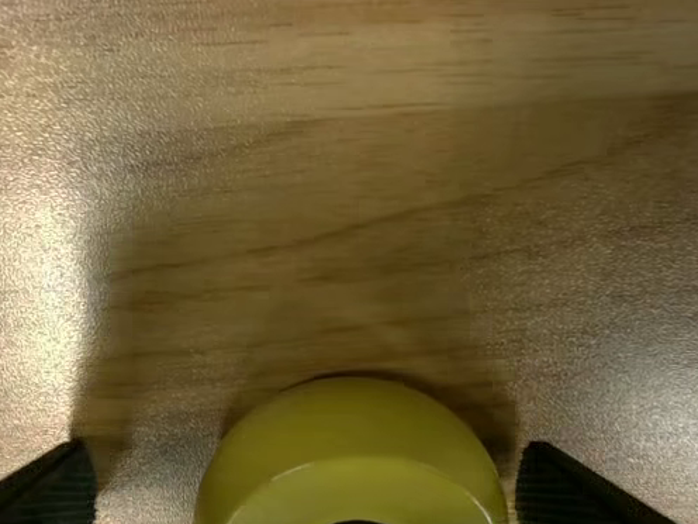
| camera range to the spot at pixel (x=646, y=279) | 8.8 cm |
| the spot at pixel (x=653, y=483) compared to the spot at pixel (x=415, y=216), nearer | the spot at pixel (x=415, y=216) |
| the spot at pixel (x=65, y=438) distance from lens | 8.7 cm |
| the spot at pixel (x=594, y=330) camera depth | 9.0 cm |
